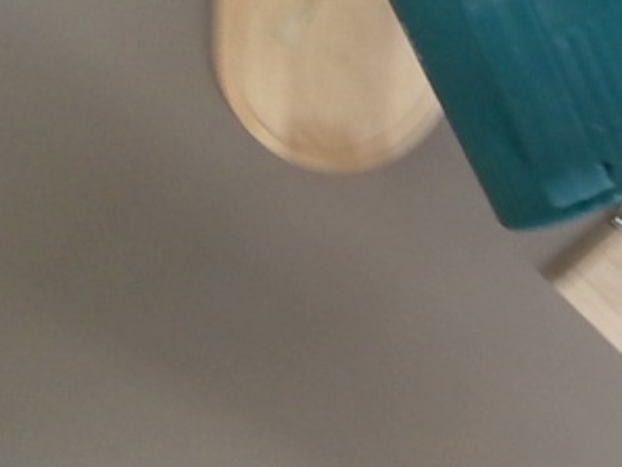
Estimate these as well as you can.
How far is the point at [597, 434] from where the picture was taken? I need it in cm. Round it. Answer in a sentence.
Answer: Measured from the camera, the point at [597, 434] is 66 cm away.
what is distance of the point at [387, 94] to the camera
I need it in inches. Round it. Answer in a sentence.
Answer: Along the camera's viewing axis, the point at [387, 94] is 19 in out.
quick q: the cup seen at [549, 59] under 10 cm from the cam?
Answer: nope
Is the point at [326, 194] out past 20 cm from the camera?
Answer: yep
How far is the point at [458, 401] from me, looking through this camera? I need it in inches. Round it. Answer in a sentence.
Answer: Seen from the camera, the point at [458, 401] lies at a depth of 24 in.
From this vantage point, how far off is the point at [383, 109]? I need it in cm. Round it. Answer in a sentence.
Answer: From the viewpoint of this photo, the point at [383, 109] is 49 cm away.
